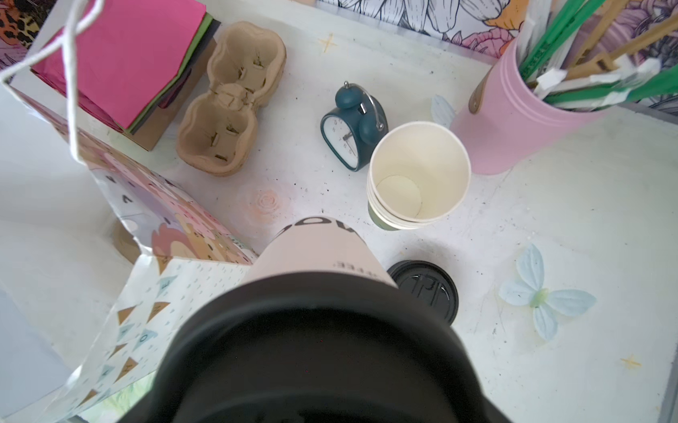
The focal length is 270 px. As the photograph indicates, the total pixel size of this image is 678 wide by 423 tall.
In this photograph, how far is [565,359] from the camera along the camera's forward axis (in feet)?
1.225

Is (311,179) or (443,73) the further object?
(443,73)

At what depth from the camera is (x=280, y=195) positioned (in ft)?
1.339

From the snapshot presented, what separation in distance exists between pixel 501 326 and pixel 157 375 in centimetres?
42.5

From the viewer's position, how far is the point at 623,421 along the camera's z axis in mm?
362

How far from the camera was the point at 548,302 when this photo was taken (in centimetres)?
38.6

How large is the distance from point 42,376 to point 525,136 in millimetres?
450

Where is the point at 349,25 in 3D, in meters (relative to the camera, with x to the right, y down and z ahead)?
(0.014, -0.288, 0.464)

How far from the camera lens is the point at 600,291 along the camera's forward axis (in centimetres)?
38.9

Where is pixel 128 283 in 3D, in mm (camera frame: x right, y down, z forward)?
(-109, 35, 128)

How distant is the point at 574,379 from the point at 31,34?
3.491ft

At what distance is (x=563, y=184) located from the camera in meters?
0.415

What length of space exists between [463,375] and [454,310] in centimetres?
29.6

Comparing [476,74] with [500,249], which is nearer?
[500,249]

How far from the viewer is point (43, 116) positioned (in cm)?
15.2

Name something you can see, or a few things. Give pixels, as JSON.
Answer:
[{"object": "takeout coffee", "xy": [311, 253]}]

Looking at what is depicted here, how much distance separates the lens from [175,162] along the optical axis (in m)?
0.416

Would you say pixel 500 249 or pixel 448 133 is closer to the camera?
pixel 448 133
